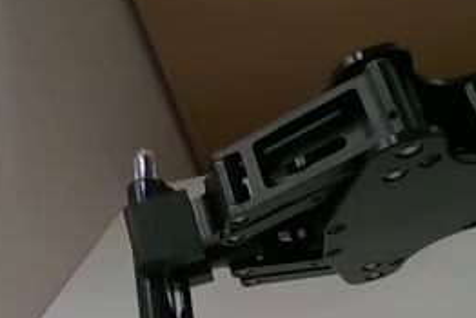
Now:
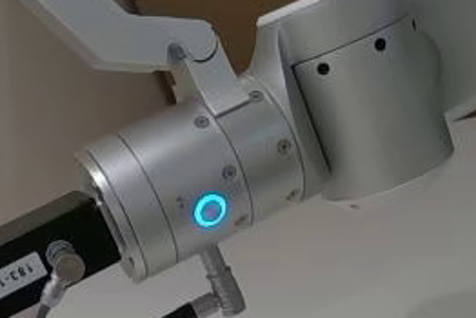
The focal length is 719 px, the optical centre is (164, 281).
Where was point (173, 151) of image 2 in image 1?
moved
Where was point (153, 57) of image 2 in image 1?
moved
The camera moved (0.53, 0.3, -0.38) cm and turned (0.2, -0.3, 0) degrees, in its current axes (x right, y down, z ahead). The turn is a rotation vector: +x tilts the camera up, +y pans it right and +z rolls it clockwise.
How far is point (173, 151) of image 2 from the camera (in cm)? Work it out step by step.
Same point in image 1: it moved, so can't triangulate
Depth ≈ 26.1 cm
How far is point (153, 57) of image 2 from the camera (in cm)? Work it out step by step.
Same point in image 1: it moved, so can't triangulate
Depth ≈ 26.7 cm
